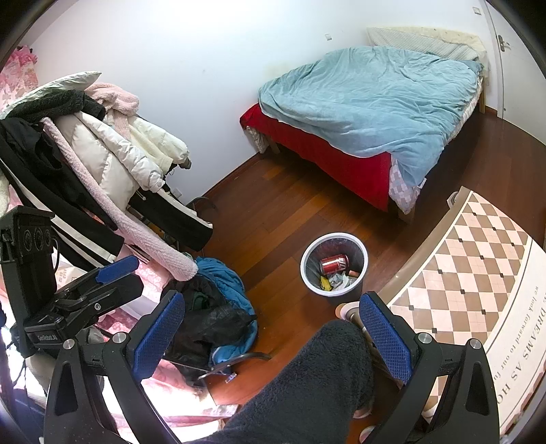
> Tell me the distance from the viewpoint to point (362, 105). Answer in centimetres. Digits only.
75.8
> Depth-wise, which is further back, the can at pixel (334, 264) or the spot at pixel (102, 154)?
can
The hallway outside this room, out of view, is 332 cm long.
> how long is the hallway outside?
332 cm
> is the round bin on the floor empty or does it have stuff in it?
The bin has some items in it and its top is open.
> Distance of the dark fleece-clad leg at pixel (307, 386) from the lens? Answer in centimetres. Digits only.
32.1
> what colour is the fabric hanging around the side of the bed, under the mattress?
The fabric around the bed's side is red.
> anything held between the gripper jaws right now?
no, nothing held
